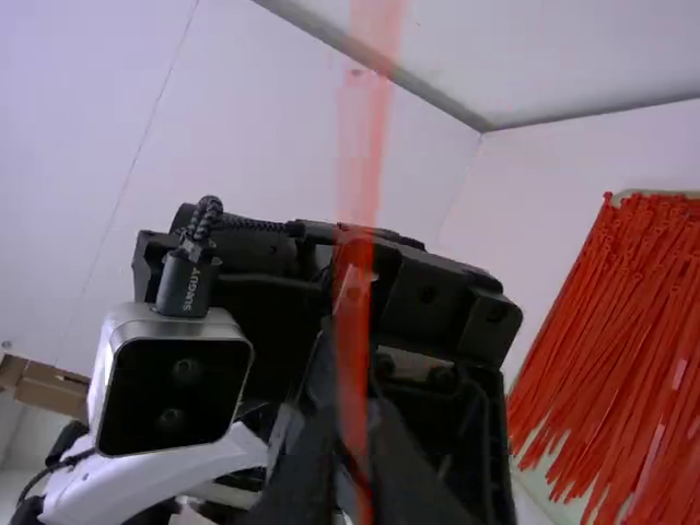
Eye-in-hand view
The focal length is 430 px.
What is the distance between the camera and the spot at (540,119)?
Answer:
approximately 77.3 centimeters
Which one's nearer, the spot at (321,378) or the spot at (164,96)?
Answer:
the spot at (321,378)
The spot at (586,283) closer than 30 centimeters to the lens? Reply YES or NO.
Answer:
NO
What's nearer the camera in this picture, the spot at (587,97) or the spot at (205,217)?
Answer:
the spot at (205,217)
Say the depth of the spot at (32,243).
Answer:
approximately 74.4 centimeters
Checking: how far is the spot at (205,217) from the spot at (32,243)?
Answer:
approximately 80.0 centimeters
